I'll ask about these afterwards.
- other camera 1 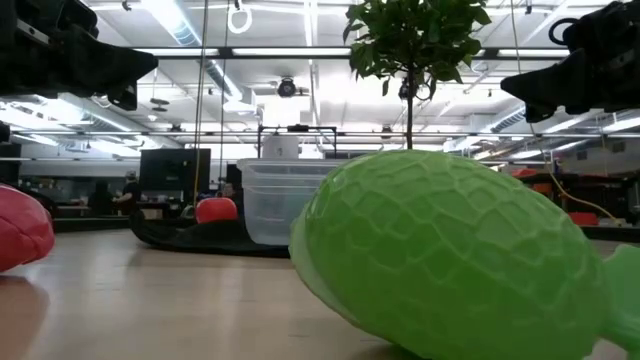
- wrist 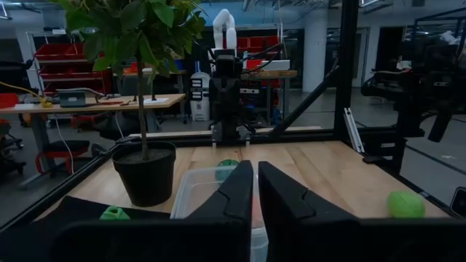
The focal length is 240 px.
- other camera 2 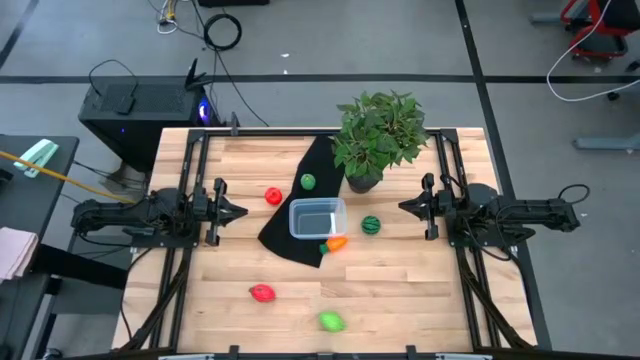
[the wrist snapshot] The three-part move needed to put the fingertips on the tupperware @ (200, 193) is 71 mm left, 185 mm down and 256 mm forward.
